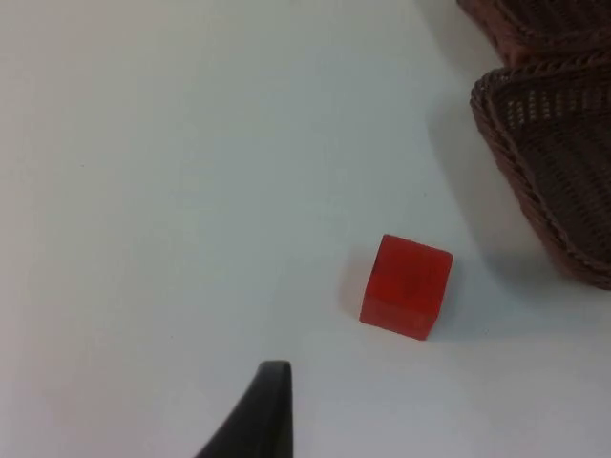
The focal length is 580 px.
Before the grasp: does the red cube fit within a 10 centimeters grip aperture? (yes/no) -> Yes
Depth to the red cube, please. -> 38.6 centimeters
